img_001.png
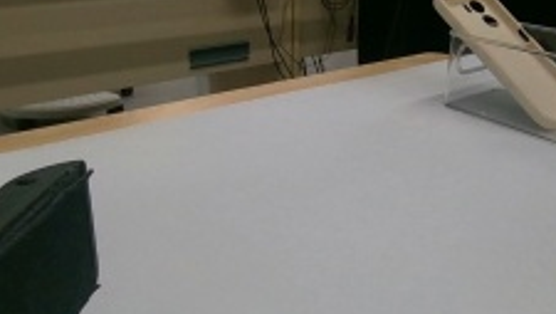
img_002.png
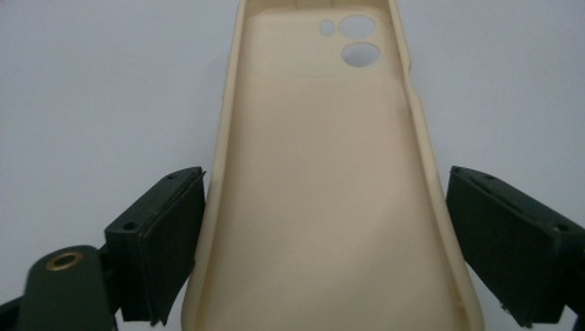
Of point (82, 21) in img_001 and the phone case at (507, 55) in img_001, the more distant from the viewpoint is point (82, 21) in img_001.
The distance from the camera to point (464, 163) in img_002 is 154mm.
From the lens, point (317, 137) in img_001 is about 454mm away.
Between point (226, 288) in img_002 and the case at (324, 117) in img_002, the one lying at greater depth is the case at (324, 117) in img_002.
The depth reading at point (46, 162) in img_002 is 187mm.
